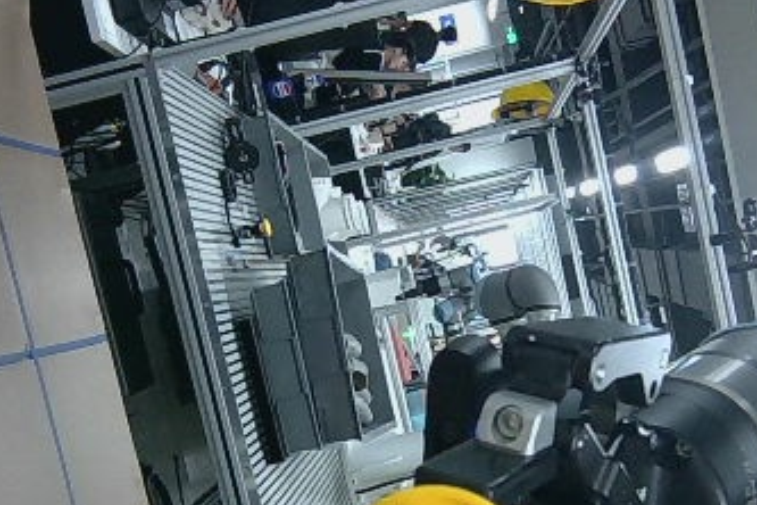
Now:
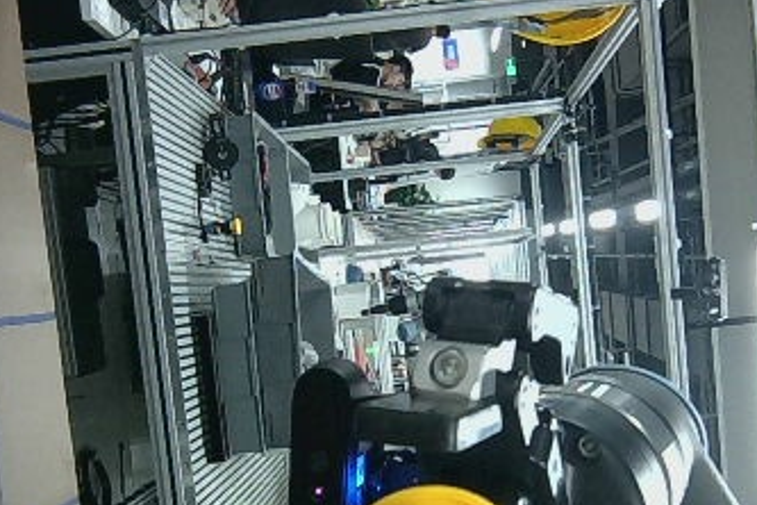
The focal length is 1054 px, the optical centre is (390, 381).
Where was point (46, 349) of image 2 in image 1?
[102, 370]
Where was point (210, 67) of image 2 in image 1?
[219, 72]
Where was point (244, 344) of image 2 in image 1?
[288, 343]
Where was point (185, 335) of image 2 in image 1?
[230, 341]
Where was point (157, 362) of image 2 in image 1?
[206, 372]
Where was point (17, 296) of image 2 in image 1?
[68, 322]
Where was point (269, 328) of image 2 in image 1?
[311, 325]
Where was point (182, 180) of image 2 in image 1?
[208, 188]
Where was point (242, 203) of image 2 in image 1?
[267, 204]
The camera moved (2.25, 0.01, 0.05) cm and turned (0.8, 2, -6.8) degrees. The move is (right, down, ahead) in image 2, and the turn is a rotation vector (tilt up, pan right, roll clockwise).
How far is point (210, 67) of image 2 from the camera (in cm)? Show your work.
In image 1: (219, 72)
Lens distortion: small
With the camera's turn undone = (219, 72) rotated by (-0.8, -2, 6.8) degrees = (219, 66)
Disparity in x = 219 - 210 = 9 px, too small to triangulate
Estimated depth ≈ 257.0 cm
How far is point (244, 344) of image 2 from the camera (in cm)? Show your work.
In image 1: (288, 343)
Lens distortion: small
With the camera's turn undone = (288, 343) rotated by (-0.8, -2, 6.8) degrees = (255, 344)
Disparity in x = 255 - 244 = 11 px
Pixels from centre = 255 - 390 = -135 px
Depth = (focal length * move right - pixels from centre * move ahead) / disparity = (1054 * 2.25 - (-135) * 0.05) / 11 = (2371.5 - (-6.75)) / 11 = 2378.25 / 11 = 216.2 cm
